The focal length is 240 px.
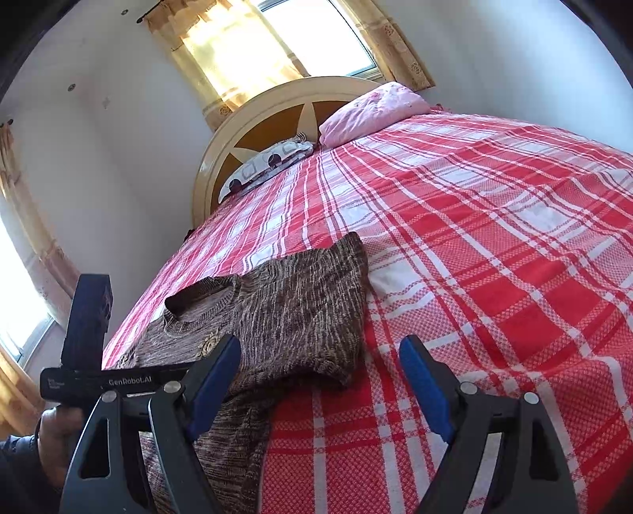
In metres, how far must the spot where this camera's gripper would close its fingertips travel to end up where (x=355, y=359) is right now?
0.030

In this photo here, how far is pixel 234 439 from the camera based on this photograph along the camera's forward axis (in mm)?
125

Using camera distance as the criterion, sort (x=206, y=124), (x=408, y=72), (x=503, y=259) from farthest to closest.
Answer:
(x=206, y=124) → (x=408, y=72) → (x=503, y=259)

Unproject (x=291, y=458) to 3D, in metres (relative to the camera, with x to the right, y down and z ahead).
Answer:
(-0.015, 0.106, 0.107)

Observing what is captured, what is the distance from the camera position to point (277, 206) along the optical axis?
632mm

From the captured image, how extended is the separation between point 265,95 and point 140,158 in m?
1.250

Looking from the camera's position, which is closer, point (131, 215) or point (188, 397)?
point (188, 397)

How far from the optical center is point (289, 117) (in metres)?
1.368

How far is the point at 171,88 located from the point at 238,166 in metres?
0.950

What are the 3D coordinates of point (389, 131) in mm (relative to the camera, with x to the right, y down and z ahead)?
(284, -567, 830)

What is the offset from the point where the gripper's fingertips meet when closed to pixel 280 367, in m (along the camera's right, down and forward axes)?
(-0.027, 0.028, 0.024)

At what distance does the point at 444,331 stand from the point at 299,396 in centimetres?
10.1

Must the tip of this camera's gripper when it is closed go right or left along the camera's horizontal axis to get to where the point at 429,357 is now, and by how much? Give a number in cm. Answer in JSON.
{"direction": "right", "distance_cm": 4.5}

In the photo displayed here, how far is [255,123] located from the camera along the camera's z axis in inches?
54.82

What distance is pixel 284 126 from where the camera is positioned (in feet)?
4.617

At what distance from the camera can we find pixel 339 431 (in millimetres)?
111

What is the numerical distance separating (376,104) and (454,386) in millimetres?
1286

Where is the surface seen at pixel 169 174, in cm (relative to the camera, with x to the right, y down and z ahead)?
(-124.9, -81.3, 163.8)

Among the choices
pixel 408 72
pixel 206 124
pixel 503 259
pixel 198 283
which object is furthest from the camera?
pixel 206 124

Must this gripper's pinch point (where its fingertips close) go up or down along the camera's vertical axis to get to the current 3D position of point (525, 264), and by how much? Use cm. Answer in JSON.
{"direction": "up", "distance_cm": 4.2}

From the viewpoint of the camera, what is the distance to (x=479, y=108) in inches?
48.38

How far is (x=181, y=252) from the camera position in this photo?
1047 millimetres

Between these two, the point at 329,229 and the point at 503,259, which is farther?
the point at 329,229

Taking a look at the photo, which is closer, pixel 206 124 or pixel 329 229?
pixel 329 229

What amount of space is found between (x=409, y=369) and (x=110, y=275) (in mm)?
2053

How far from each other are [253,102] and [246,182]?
0.619 m

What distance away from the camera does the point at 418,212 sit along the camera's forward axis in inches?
10.39
